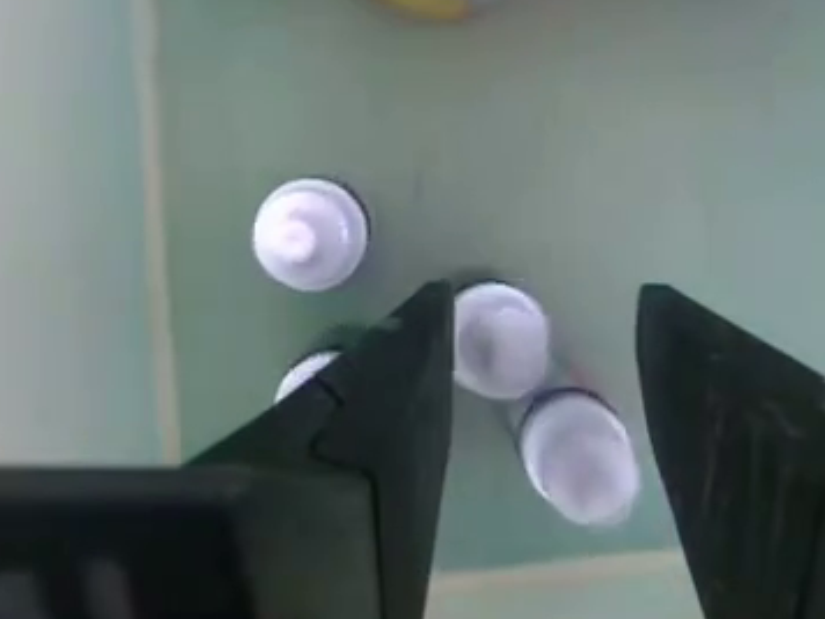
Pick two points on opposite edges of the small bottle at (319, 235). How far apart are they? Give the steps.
Physical size ≈ 1.8 cm
Endpoints: (253, 235), (367, 235)
Size in pixels = 367 - 253 = 114 px
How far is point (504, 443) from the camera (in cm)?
15.4
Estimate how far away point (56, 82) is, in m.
0.145
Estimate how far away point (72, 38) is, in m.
0.146
